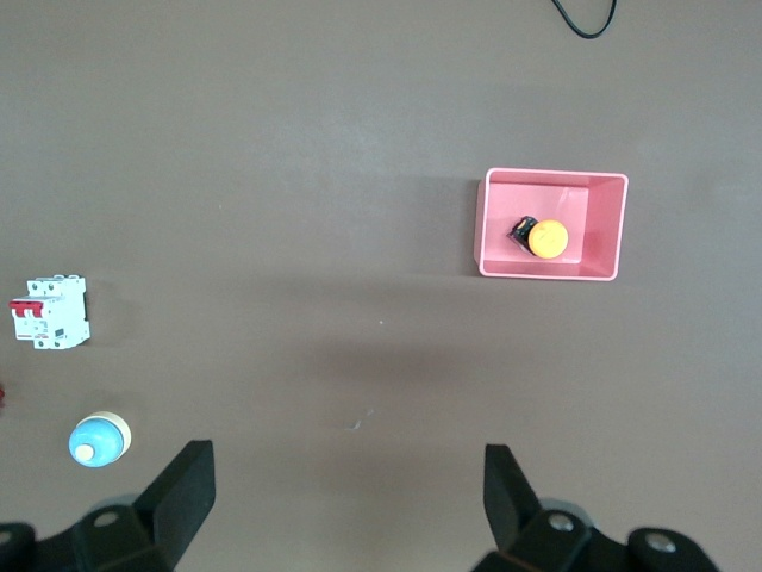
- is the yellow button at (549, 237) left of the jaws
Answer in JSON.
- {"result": false}
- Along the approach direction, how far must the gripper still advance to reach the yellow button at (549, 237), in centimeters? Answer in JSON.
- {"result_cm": 30.2}
